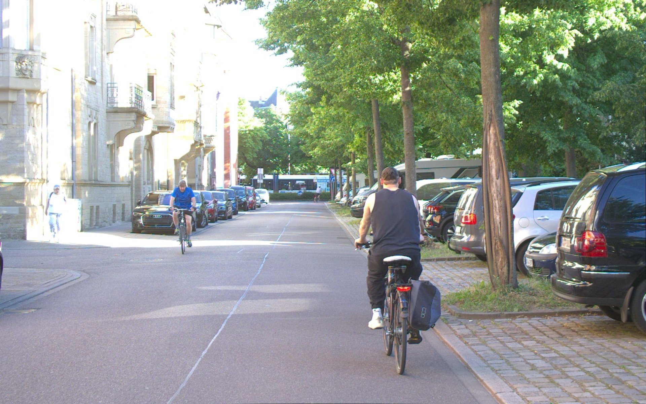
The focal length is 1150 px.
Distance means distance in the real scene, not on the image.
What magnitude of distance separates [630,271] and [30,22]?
25.2 m

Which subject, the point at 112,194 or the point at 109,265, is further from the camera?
the point at 112,194

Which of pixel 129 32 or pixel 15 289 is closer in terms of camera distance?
pixel 15 289

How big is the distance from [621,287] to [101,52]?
33.3 metres

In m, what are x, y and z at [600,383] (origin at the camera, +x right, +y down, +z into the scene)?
(2.18, 1.44, 9.01)

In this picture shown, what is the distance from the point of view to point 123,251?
2853cm

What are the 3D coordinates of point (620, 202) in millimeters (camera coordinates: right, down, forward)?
(2965, 48, 11415)

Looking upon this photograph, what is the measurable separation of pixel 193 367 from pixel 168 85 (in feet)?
149

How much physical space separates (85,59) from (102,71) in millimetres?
2679

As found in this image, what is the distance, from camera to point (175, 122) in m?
54.3

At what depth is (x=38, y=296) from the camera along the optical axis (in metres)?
17.0

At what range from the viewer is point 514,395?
873 centimetres

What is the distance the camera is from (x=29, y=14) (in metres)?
33.0

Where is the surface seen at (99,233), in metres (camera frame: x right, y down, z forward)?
(-6.92, 1.11, 36.07)

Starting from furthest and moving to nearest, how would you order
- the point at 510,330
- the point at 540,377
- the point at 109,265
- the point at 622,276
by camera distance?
the point at 109,265
the point at 510,330
the point at 622,276
the point at 540,377

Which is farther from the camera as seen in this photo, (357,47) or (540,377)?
(357,47)

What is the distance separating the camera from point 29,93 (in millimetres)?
32824

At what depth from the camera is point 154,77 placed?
53.8 m

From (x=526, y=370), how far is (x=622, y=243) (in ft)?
6.81

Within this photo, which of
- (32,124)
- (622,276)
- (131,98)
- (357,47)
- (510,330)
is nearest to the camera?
(622,276)

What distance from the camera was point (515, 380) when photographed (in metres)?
9.39

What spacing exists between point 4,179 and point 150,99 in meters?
13.6

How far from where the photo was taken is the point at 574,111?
3516 cm
